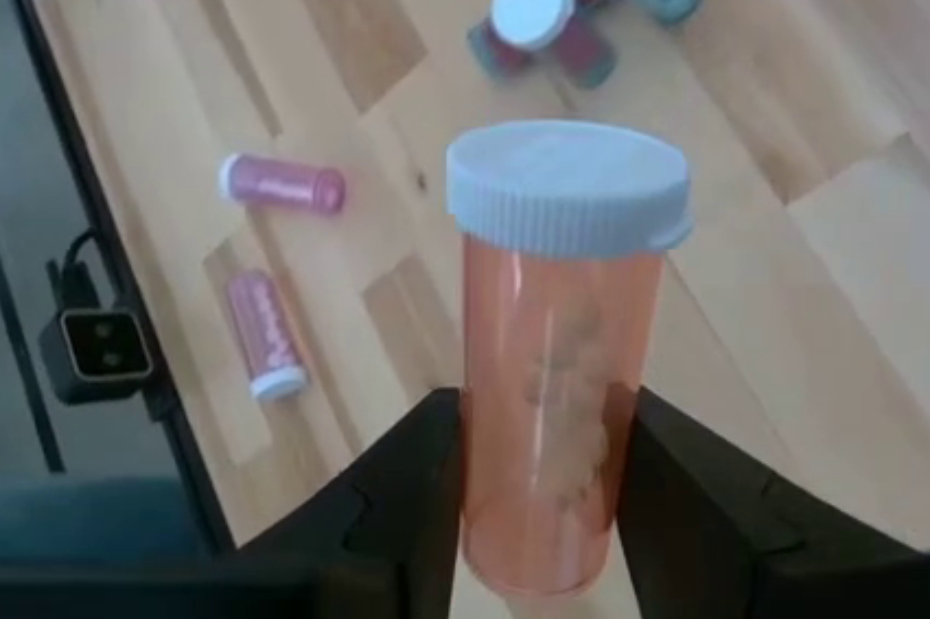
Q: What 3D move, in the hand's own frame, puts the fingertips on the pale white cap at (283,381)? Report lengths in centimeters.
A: left: 9.7, then down: 10.3, then forward: 21.2
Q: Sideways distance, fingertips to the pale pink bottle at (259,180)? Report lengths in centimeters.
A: left: 11.1
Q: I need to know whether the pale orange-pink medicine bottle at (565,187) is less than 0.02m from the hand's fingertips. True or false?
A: false
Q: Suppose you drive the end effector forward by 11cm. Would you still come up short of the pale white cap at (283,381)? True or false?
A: true
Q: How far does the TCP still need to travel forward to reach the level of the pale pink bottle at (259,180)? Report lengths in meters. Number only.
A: 0.254
